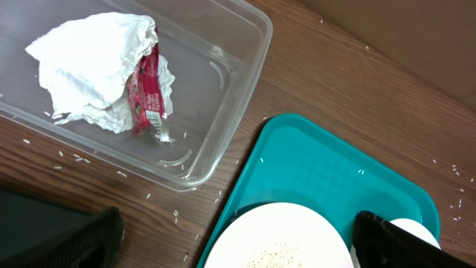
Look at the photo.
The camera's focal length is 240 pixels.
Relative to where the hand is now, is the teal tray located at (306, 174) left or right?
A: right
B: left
A
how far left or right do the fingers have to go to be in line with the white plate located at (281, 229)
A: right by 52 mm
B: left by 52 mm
A
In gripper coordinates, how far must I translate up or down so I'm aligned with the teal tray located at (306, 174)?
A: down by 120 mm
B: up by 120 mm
A
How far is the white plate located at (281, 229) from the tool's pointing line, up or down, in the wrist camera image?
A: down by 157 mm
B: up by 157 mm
A
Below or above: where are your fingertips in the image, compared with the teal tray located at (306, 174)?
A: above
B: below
B
